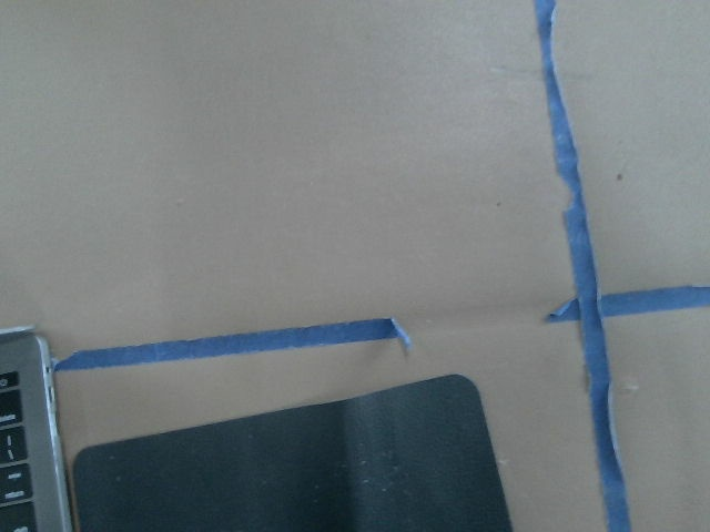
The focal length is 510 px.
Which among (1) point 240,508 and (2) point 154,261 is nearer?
(1) point 240,508

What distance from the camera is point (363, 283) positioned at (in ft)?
0.880

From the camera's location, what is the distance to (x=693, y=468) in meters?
0.245

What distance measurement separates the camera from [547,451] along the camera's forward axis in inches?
9.88

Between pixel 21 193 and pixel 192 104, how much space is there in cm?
11.0

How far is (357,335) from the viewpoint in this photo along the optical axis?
0.265 meters

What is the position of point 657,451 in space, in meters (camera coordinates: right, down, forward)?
(0.145, 0.091, 0.247)

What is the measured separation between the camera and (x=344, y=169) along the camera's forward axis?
0.904ft

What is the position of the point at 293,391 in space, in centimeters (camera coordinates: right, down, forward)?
(-3.3, 6.6, 26.5)

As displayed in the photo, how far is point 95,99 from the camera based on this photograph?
293mm

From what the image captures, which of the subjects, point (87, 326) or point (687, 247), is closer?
point (687, 247)

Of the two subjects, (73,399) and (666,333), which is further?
(73,399)

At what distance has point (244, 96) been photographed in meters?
0.285

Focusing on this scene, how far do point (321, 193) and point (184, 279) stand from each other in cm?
8.7

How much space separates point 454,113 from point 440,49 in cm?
3.7

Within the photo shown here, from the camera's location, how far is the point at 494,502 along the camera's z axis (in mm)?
250

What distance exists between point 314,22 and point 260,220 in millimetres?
115

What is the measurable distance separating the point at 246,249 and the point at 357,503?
14.2cm

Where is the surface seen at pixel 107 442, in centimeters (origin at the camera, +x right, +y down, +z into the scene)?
(-13.2, 9.5, 27.1)

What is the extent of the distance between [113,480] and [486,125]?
27.0cm

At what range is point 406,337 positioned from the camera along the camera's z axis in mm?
263
